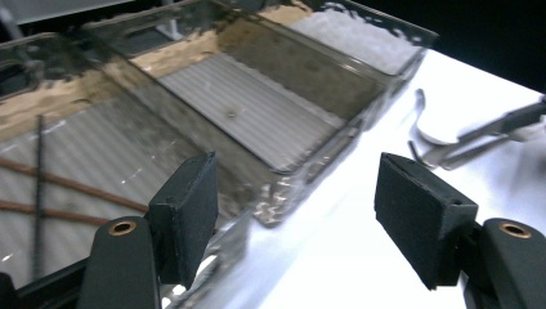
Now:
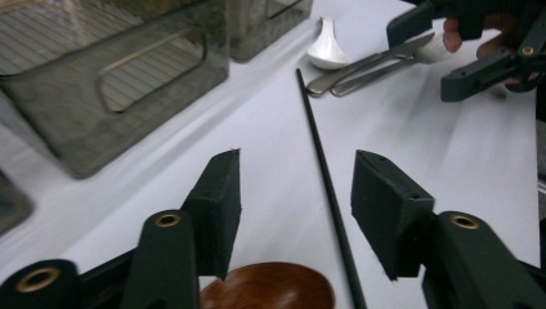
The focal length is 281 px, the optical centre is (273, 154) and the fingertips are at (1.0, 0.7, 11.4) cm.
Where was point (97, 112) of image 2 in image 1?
[301, 186]
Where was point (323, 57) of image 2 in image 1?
[431, 132]
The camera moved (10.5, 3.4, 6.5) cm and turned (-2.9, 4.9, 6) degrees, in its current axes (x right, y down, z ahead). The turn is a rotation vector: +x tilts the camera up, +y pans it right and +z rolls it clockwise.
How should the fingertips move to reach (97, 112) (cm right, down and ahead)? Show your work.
Same point in image 1: (301, 186)
Lens distortion: small
Corrected for the turn = (301, 186) rotated by (2.9, -4.9, -6) degrees = (279, 170)
Shift in x = 279 - 97 = 182 px
Pixels from centre = 279 - 273 = 6 px
Depth = (focal length · move right - pixels from centre · move ahead) / shift = (281 · 10.5 - 6 · 6.5) / 182 = (2950.5 - 39) / 182 = 2911.5 / 182 = 16.0 cm
Right of the camera = (x - centre x) · depth / focal length = (97 - 273) · 16.0 / 281 = -10.0 cm
Down from the camera = (y - centre y) · depth / focal length = (112 - 154) · 16.0 / 281 = -2.4 cm
From the fingertips = (right, down, depth) - fingertips = (-10.0, -2.4, 16.0) - (1.0, 0.7, 11.4) = (-11.0, -3.1, 4.6) cm
Between the fingers? no
